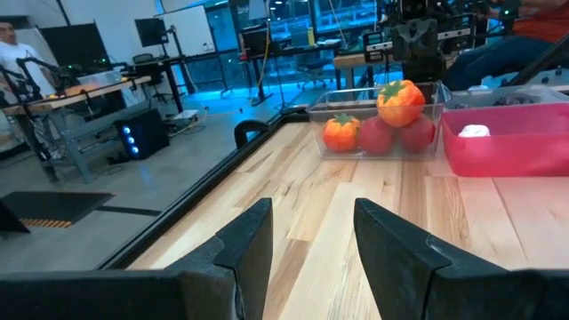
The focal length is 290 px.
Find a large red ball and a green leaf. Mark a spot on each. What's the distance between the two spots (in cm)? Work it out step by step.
Large red ball: pixel (376, 139), depth ≈ 50.7 cm
Green leaf: pixel (389, 92), depth ≈ 47.7 cm
Offset across the image ≈ 7.7 cm
Depth offset = 50.7 - 47.7 = 3.0 cm
Straight-line distance = √(offset across the image² + depth offset²) = √(7.7² + 3.0²) = 8.3 cm
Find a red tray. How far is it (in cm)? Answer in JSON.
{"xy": [524, 149], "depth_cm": 38.3}
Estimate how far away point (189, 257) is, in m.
0.064
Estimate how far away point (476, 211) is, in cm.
35.6
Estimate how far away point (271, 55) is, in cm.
416.4
